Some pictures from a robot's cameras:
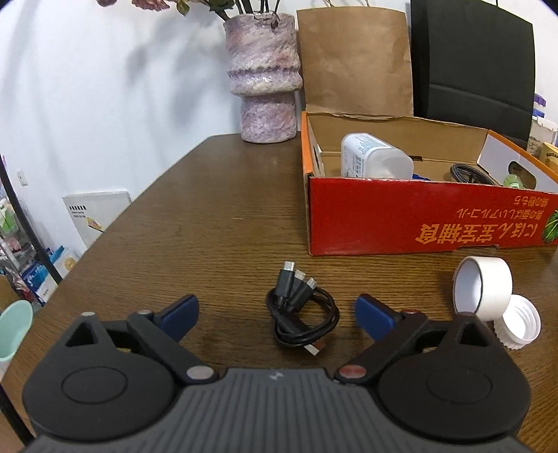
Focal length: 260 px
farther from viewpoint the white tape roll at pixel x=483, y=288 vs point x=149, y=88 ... point x=149, y=88
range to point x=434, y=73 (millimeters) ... 312
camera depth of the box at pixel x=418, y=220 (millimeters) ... 174
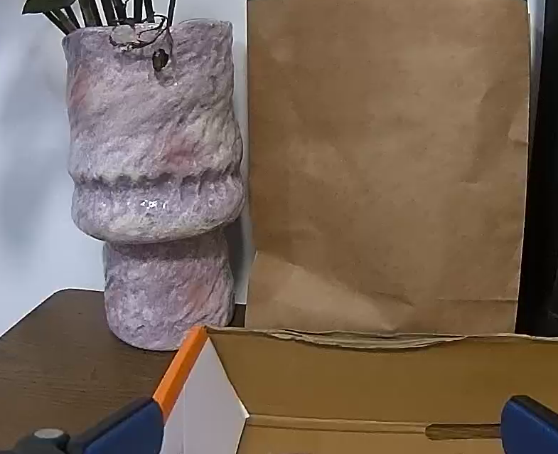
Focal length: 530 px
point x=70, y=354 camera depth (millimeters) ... 395
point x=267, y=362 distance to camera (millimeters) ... 297
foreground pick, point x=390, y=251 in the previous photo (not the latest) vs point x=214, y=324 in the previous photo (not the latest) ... point x=214, y=324 in the previous photo (not the latest)
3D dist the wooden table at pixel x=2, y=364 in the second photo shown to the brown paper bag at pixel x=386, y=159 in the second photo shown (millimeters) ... 336
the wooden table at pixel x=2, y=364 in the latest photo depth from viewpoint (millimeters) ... 381
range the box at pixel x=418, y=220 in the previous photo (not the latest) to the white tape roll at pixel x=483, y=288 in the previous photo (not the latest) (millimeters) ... 74
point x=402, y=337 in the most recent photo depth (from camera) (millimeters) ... 284
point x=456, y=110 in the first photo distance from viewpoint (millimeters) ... 337
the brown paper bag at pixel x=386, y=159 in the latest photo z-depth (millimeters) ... 356
